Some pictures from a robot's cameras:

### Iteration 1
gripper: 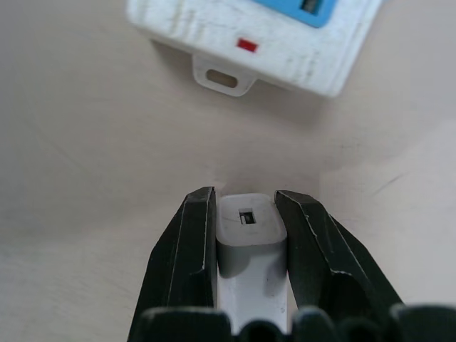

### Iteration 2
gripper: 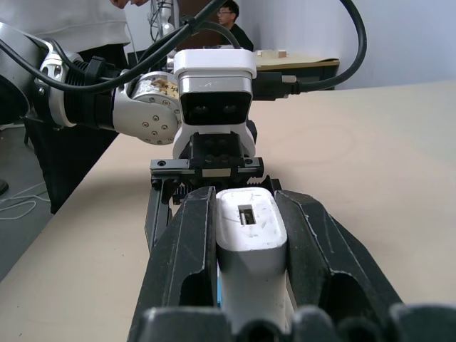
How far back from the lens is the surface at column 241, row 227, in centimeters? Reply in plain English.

I'd estimate 8.5 cm.

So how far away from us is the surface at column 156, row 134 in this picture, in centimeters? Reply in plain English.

Its depth is about 26.4 cm.

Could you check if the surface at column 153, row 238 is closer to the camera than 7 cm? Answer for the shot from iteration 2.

no

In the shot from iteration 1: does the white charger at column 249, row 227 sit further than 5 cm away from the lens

yes

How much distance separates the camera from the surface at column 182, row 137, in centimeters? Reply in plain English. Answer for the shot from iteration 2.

20.7 cm, roughly.

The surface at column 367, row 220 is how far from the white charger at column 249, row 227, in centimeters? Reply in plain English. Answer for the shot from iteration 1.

That's roughly 7.0 cm.

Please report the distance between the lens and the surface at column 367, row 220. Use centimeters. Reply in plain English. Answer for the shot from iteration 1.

That's 12.6 cm.

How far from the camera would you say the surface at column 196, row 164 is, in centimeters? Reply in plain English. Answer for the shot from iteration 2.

Looks like 17.9 cm.

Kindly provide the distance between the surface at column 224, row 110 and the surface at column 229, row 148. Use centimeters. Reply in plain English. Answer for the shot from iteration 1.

About 1.4 cm apart.

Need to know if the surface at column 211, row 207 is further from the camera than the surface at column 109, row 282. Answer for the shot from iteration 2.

no

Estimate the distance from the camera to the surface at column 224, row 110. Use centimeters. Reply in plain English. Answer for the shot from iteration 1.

About 10.3 cm from the camera.

